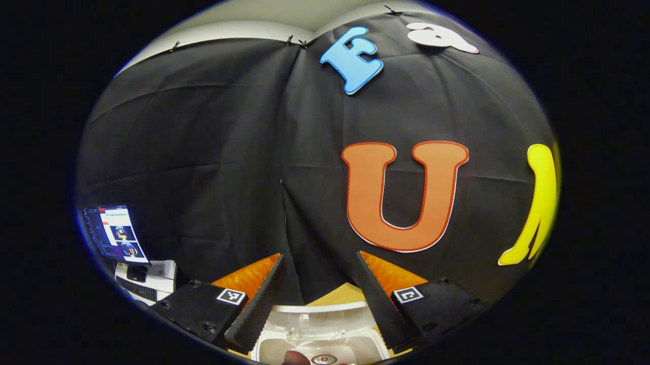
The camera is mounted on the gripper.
Out of point x=421, y=205 and point x=335, y=85, closest to the camera is point x=421, y=205.
Measured from the camera, point x=253, y=95 is 51.2 centimeters away.
Out of point x=369, y=164 and point x=330, y=179, closest to the camera is point x=369, y=164.
The camera's distance to point x=404, y=201 comes out to 34.4 centimeters.
The camera's distance to point x=414, y=89 comes out to 29.7 centimeters.
